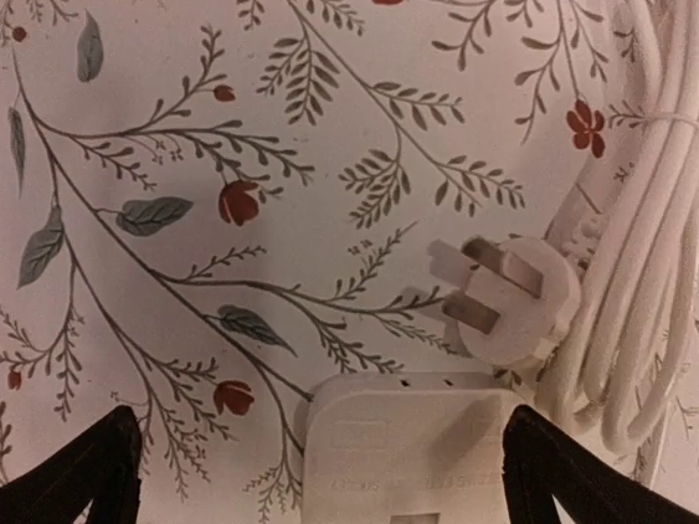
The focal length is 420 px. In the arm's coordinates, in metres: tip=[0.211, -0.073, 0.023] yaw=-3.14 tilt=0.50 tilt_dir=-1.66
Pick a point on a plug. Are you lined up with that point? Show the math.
Plug: at (517, 306)
Where the gripper would land: (320, 428)
Error right in the image ≈ 0.048 m
Error up in the image ≈ 0.031 m
Image right, in the arm's axes = (cos(yaw), sin(yaw)) = (cos(-3.14), sin(-3.14)) = (-1.000, -0.002)
Image up, in the arm's axes = (-sin(yaw), cos(yaw)) = (0.002, -1.000)
Move = error right × image right + error up × image up = 0.048 × (-1.000, -0.002) + 0.031 × (0.002, -1.000) = (-0.048, -0.031) m
Goal = tip + move = (0.211, -0.073) + (-0.048, -0.031) = (0.163, -0.104) m
Length of the move = √((-0.048)² + (-0.031)²) = 0.057 m
Lined up (within 0.02 m)? 0.057 ≥ 0.02, so no
